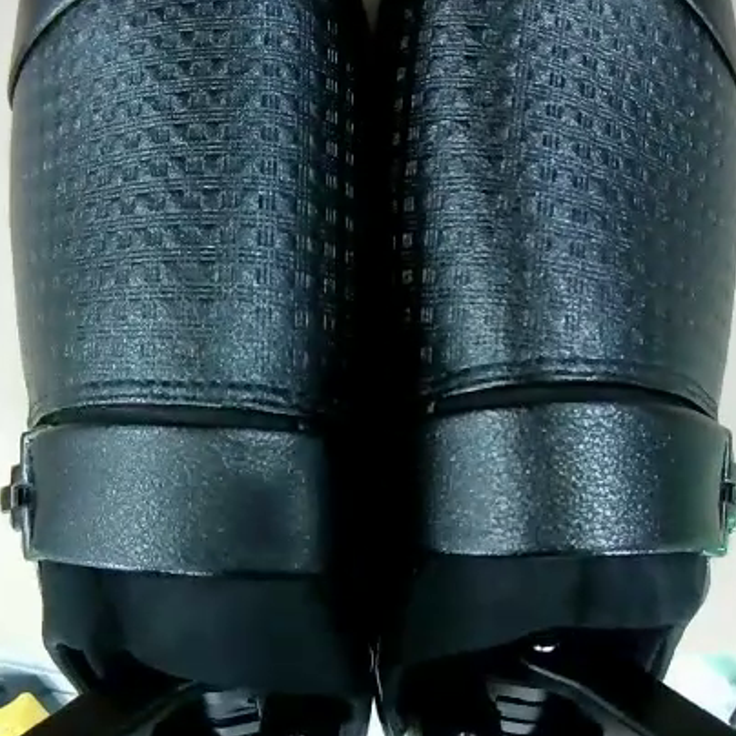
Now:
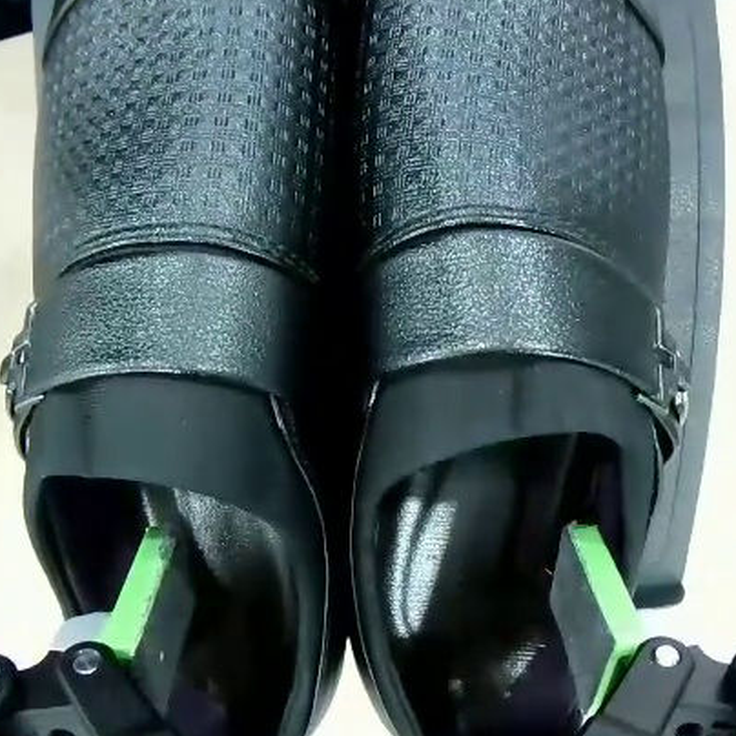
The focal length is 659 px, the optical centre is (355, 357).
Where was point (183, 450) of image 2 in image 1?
moved
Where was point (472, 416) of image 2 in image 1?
moved
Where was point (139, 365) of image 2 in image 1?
moved
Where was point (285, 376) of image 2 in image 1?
on the gripper
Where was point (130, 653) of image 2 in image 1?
out of view
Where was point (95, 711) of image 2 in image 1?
on the gripper
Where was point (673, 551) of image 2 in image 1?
out of view
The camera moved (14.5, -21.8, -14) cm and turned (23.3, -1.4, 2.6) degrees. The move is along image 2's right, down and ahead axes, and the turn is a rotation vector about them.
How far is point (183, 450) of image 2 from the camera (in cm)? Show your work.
In image 1: it moved, so can't triangulate
Depth by eye ≈ 9.4 cm
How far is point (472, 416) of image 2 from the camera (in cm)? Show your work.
In image 1: it moved, so can't triangulate
Depth by eye ≈ 9.6 cm
